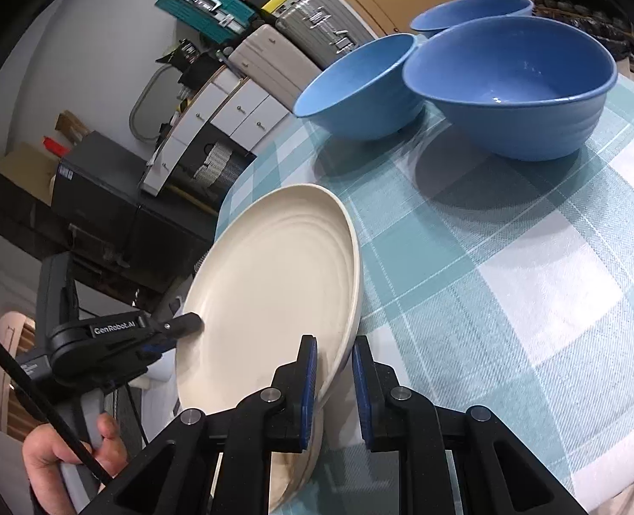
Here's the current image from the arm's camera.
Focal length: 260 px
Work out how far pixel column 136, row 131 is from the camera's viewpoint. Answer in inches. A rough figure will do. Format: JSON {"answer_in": 57}
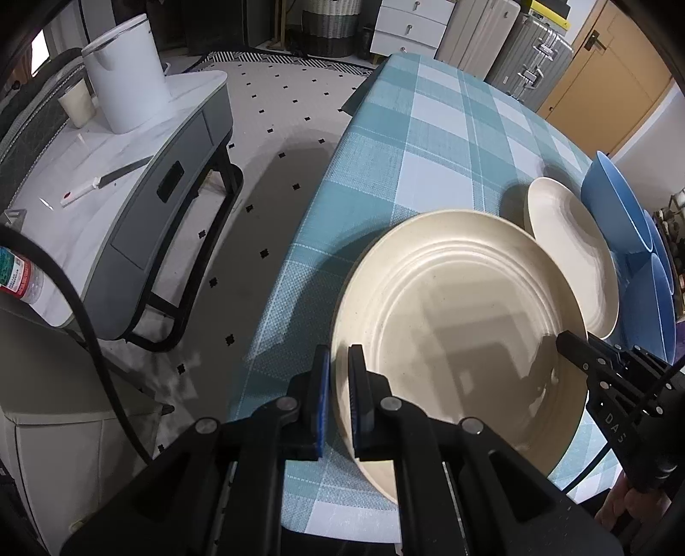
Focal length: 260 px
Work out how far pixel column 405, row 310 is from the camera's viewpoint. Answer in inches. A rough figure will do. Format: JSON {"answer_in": 6}
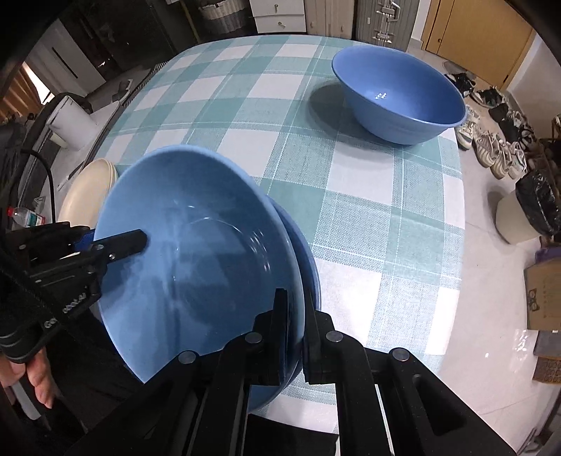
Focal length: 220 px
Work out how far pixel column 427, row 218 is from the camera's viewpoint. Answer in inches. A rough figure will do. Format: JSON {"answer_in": 8}
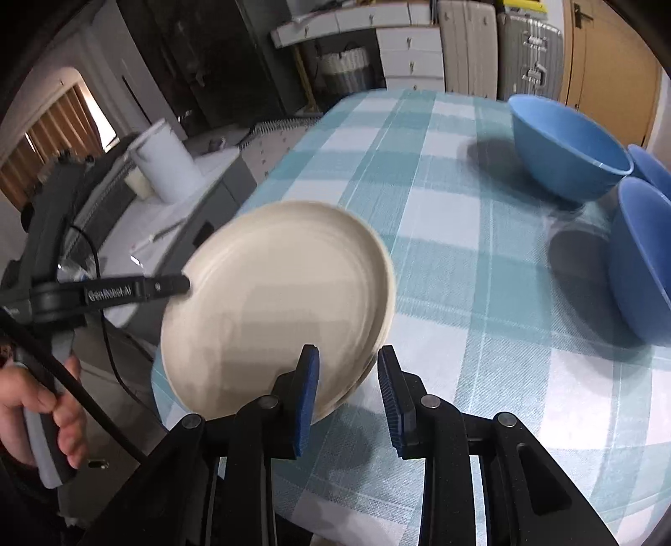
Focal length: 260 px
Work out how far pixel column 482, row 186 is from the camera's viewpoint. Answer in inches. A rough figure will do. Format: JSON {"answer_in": 9}
